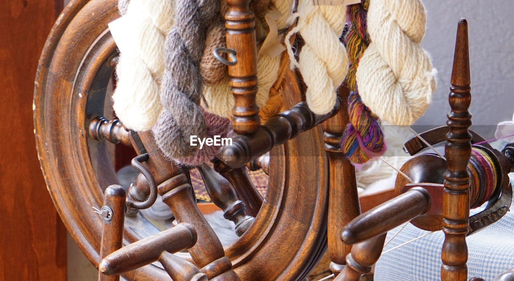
Is the turned wooden post at (339, 185) more remote from the camera than the wooden peg at (272, 134)? Yes or no?
Yes.
How much distance separates the camera from the twisted yarn braid at (211, 132)? Round it. Answer in a sentence.
The twisted yarn braid at (211, 132) sits 107cm from the camera.
Depth ordering question: the paper price tag at (120, 32) in front of the point at (60, 159) relative to the camera? Yes or no?
Yes.
Along the viewing direction, how far away is the point at (267, 51)? Round it. Answer in a sentence.
The z-distance from the camera to the point at (267, 51) is 94cm.
How far into the scene is the point at (333, 0), counting from the camera? Round it. Answer in a sentence.
The point at (333, 0) sits 90cm from the camera.
how far the wooden peg at (272, 134) from the twisted yarn braid at (211, 132)
Round it. Answer in a sentence.
In the real scene, the wooden peg at (272, 134) and the twisted yarn braid at (211, 132) are separated by 16cm, point to point.
How far from the camera would you say the point at (195, 57) is? Round it. Answer in a sentence.
The range from the camera to the point at (195, 57) is 89cm.
Estimate the distance that separates the turned wooden post at (339, 185) and the paper price tag at (120, 32). Round it. Answer in a sentence.
Going straight from the turned wooden post at (339, 185) to the paper price tag at (120, 32) covers 39cm.
